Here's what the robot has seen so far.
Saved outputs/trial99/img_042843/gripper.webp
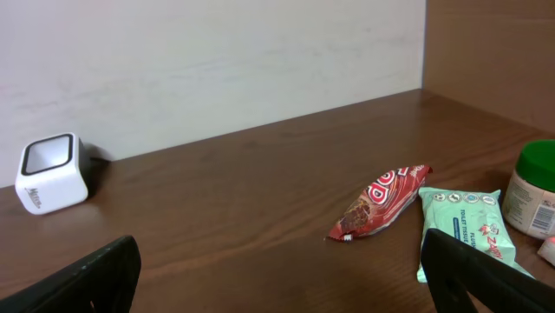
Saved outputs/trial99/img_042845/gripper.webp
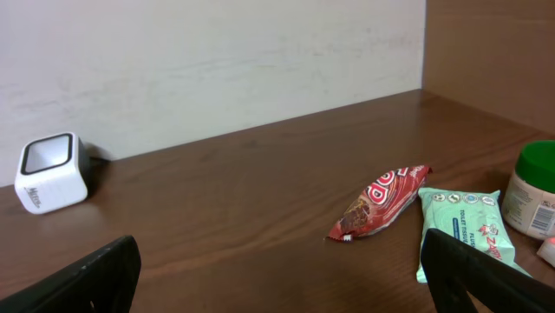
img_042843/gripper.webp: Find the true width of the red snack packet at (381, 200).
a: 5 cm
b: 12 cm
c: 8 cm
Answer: a
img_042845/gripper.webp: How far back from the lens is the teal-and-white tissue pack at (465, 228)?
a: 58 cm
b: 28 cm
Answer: b
